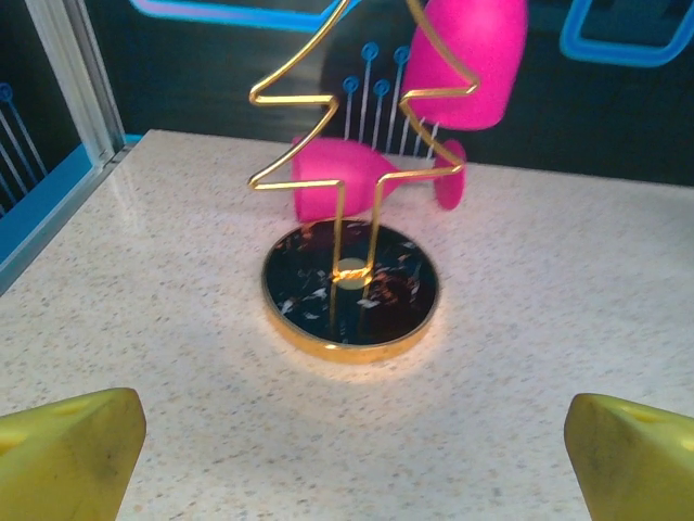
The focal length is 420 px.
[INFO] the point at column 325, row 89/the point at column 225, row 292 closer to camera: the point at column 225, row 292
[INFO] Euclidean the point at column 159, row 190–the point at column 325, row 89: 0.23 m
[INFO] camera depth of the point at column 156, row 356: 0.32 m
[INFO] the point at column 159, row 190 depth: 0.47 m
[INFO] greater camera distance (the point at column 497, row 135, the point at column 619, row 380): the point at column 497, row 135
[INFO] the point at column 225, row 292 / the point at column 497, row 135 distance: 0.38 m
